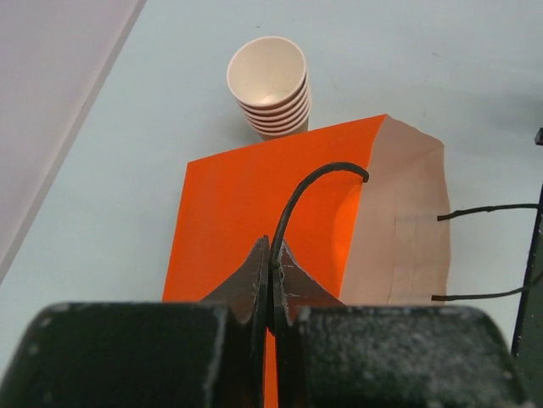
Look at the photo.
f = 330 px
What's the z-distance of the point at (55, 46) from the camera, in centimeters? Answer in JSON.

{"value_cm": 51.9}

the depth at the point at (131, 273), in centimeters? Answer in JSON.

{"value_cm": 48.5}

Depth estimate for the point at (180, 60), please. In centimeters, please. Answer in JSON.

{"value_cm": 57.4}

